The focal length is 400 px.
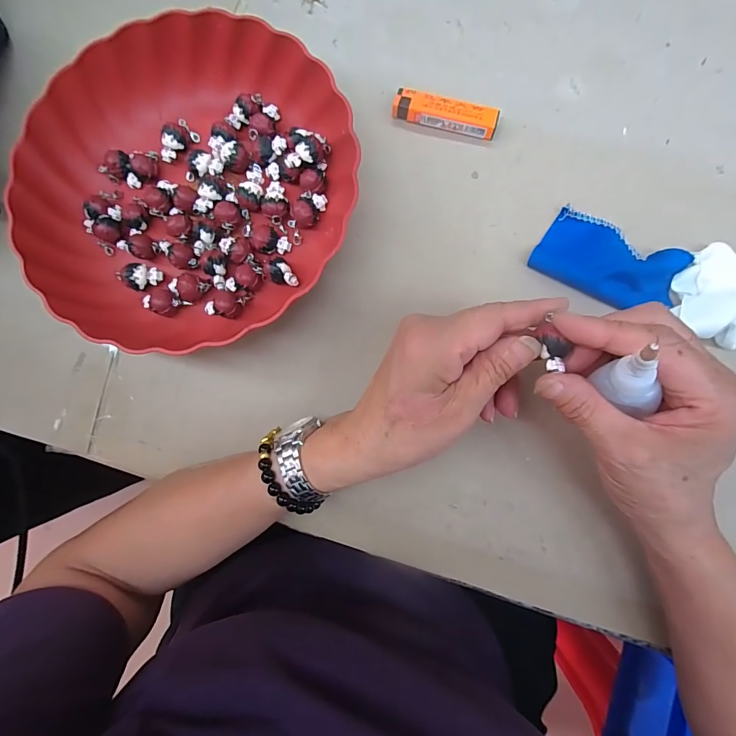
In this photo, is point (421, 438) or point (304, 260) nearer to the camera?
point (421, 438)

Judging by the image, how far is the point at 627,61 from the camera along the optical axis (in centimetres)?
31.0

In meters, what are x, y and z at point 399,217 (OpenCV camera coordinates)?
(0.024, -0.116, 0.303)

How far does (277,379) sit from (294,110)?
0.211 m

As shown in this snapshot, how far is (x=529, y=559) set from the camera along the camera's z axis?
0.282 meters

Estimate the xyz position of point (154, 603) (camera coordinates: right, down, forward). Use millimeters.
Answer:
(-160, 176, 297)

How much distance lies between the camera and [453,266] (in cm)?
29.7

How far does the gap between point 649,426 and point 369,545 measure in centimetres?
20.1

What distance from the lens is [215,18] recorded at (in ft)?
0.930

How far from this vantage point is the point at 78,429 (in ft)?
1.028

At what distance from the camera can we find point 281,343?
0.297 m

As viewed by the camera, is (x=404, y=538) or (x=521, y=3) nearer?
(x=404, y=538)

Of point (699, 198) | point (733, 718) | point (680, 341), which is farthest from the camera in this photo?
point (699, 198)

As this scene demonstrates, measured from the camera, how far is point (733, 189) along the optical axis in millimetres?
292

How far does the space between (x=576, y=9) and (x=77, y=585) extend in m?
0.556

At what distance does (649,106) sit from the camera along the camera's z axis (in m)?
0.305

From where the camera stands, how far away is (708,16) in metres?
0.304

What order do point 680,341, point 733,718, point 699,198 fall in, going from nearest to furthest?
point 680,341 < point 733,718 < point 699,198

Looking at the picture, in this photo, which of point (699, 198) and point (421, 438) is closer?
point (421, 438)

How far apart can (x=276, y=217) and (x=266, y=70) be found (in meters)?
0.113

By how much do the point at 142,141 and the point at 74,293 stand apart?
14.7cm

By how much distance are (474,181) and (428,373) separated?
189 millimetres

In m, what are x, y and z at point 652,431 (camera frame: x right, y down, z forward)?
(0.136, 0.030, 0.190)
